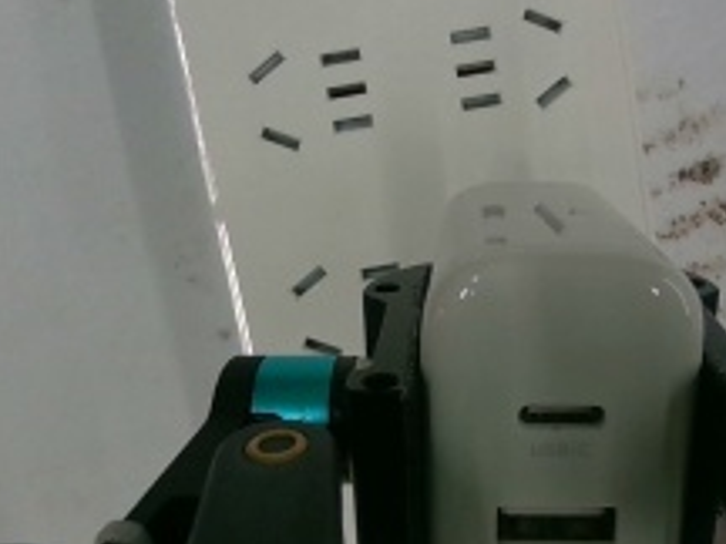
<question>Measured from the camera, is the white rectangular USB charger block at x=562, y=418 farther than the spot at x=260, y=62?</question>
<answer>no</answer>
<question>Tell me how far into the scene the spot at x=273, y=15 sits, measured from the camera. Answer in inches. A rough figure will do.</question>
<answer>The spot at x=273, y=15 has a depth from the camera of 6 inches.</answer>
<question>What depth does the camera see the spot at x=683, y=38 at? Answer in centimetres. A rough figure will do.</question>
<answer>The distance from the camera to the spot at x=683, y=38 is 16 centimetres.</answer>
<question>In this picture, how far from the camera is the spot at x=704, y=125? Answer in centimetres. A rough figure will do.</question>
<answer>Measured from the camera, the spot at x=704, y=125 is 16 centimetres away.</answer>
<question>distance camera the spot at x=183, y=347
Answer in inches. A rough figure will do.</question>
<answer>The spot at x=183, y=347 appears at a camera distance of 7 inches.</answer>
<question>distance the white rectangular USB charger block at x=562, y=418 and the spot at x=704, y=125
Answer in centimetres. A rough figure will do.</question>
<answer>The estimated distance from the spot at x=704, y=125 to the white rectangular USB charger block at x=562, y=418 is 12 centimetres.</answer>
